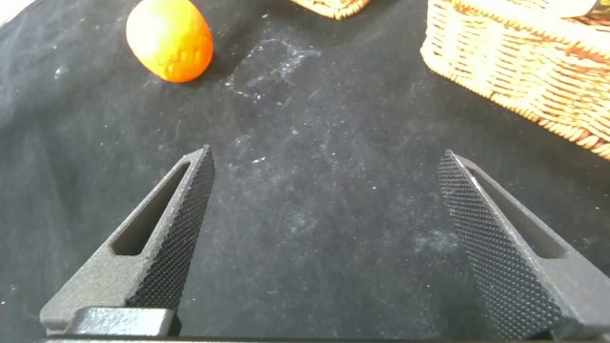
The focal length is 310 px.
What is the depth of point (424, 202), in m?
0.19
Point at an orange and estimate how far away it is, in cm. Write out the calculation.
Location: (168, 30)
Edges: (127, 40), (212, 40)
Apparent span = 212 − 127 = 85 px
Real span ≈ 7.5 cm
Depth = focal length × real span ÷ apparent span = 310 × 7.5 ÷ 85 = 27.4 cm
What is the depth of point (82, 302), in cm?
7.2
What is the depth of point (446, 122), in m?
0.21
